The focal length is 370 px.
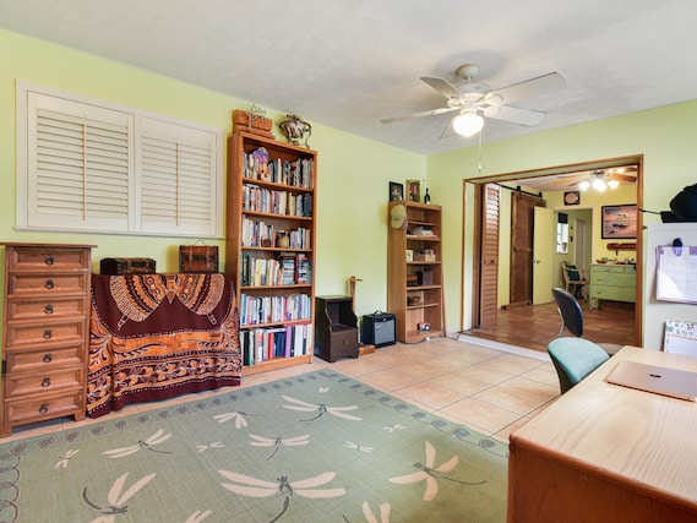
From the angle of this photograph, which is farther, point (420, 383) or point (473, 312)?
point (473, 312)

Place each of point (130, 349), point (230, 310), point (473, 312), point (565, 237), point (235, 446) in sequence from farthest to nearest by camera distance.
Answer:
point (565, 237)
point (473, 312)
point (230, 310)
point (130, 349)
point (235, 446)

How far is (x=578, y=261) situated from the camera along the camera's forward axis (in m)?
9.46

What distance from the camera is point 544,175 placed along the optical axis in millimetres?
4426

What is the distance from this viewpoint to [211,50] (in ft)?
8.53

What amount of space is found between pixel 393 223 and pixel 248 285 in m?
2.16

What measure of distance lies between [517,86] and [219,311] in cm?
267

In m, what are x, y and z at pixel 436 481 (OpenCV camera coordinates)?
(0.43, 1.09, 1.86)

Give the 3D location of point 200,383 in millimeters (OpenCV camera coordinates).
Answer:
(-1162, 957, 2857)

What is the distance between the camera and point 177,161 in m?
3.09

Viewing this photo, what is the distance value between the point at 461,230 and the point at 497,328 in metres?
1.50

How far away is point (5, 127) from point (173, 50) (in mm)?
1220

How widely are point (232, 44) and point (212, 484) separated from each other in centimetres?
268

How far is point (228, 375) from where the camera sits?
2.98 m

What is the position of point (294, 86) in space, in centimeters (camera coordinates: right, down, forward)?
(-46, -149, 315)

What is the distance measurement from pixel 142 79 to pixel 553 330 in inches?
224

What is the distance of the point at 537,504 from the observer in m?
0.89

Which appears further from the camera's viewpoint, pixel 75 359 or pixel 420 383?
pixel 420 383

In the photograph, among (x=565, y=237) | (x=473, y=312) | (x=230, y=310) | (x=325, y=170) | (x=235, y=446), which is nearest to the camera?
(x=235, y=446)

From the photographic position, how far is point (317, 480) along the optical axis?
1.83 metres

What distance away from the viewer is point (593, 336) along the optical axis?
4.97 metres

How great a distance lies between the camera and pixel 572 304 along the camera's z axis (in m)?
3.37
